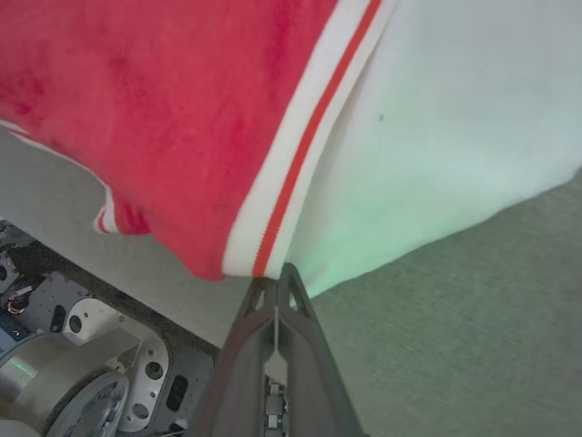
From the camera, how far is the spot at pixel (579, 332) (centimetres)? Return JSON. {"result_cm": 11.7}
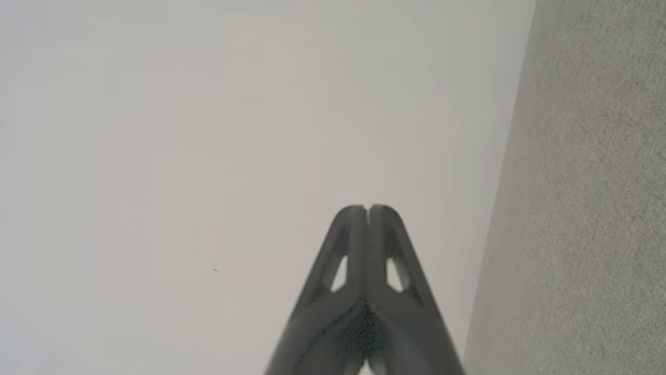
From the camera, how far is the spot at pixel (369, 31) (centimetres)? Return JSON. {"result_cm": 52.7}
